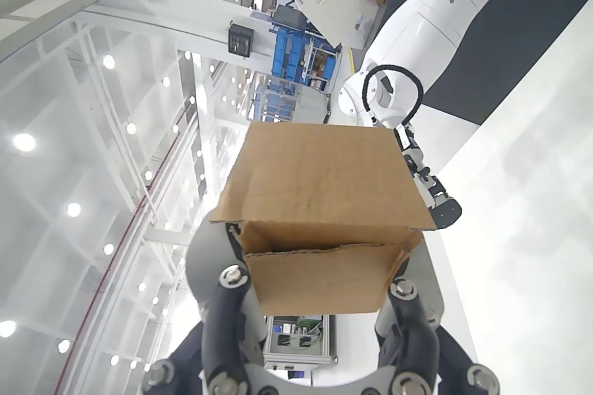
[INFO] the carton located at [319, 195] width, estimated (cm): 8.4
